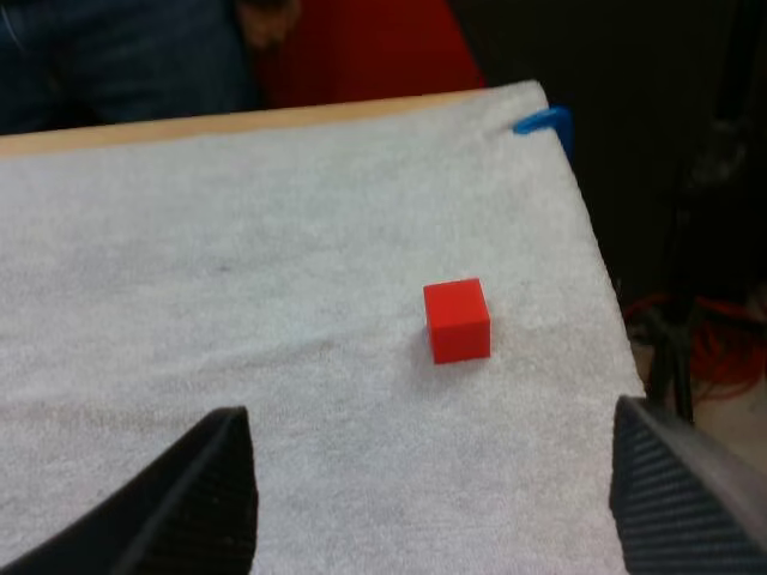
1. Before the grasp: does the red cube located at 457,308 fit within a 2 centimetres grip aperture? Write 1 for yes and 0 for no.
0
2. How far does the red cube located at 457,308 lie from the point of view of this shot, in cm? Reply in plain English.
In camera coordinates, the red cube located at 457,308 has a depth of 48.5 centimetres.
